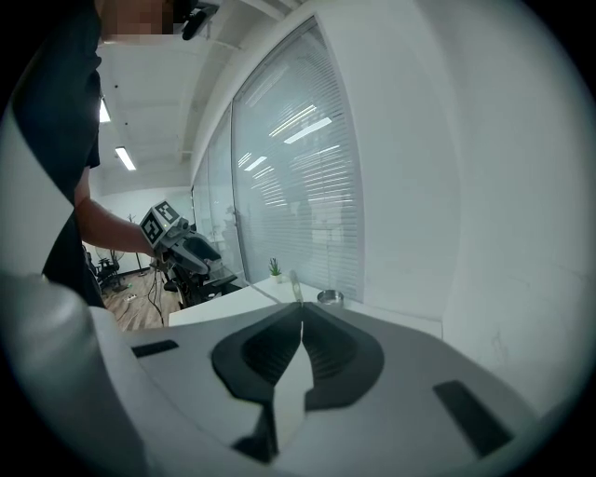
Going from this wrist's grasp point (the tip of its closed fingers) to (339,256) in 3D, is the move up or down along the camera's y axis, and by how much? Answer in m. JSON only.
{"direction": "down", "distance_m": 0.038}

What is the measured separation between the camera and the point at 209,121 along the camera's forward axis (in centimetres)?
157.3

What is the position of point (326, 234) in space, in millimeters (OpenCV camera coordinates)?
(95, 2, 567)

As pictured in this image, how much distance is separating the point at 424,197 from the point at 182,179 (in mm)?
5004

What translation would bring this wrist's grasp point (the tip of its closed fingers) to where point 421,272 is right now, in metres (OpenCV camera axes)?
(0.349, 0.059, 0.220)

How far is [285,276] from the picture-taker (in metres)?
0.798

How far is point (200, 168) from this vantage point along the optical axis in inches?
84.40

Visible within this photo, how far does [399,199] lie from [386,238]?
12.2cm

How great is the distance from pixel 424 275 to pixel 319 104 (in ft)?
2.398

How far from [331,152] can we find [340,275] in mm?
483

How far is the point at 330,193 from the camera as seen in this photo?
0.521 m

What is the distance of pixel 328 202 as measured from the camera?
0.534m

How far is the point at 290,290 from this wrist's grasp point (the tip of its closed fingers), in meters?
0.582

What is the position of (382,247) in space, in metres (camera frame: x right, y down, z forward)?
(0.248, 0.043, 0.405)

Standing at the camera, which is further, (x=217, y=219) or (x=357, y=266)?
(x=217, y=219)

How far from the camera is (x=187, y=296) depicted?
1006mm

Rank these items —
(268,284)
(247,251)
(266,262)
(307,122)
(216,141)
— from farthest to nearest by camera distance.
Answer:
(216,141) > (247,251) > (266,262) > (268,284) > (307,122)

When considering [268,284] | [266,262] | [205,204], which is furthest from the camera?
[205,204]

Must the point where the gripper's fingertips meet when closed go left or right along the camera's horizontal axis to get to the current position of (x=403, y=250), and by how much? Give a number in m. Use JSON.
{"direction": "right", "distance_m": 0.302}

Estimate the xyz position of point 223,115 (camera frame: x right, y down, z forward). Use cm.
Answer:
(-94.1, -138.6, 122.2)

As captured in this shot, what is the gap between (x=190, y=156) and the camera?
292.7 cm

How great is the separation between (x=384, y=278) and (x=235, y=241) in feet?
4.105

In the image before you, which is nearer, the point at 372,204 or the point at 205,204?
the point at 372,204

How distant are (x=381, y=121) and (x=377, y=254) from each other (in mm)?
420

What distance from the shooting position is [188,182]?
3282 millimetres

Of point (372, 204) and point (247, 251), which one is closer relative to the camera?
point (372, 204)

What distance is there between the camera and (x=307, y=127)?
0.527m
